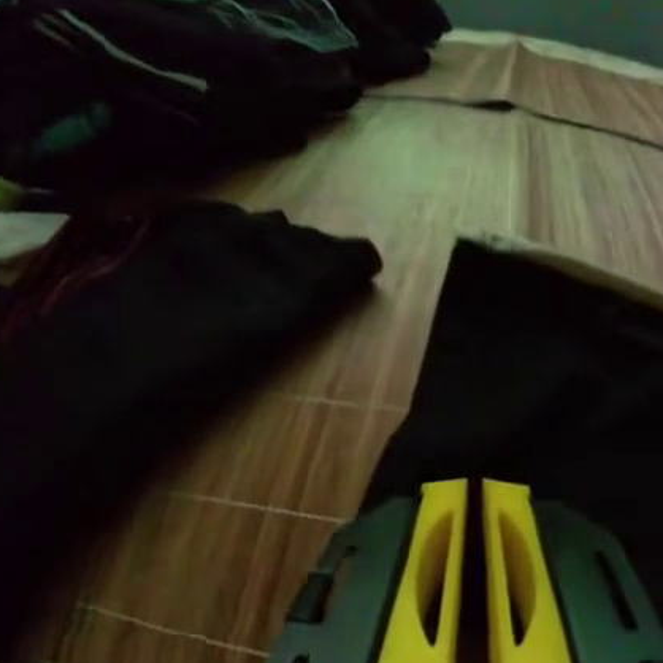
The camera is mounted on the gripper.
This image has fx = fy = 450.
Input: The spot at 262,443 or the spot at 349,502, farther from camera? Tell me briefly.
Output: The spot at 262,443 is further away.
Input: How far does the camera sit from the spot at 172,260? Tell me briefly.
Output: Approximately 44.1 centimeters.
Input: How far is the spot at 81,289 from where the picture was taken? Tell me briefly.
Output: Maybe 44.0 centimeters.
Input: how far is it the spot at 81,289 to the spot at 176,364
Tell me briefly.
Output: Looks like 20.2 centimeters.
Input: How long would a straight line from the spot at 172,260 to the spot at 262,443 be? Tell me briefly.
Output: Best guess: 22.8 centimeters.
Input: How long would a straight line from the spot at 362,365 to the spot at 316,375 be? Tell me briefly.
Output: I get 3.5 centimeters.
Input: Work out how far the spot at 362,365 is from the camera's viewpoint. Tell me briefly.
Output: 33.9 centimeters.
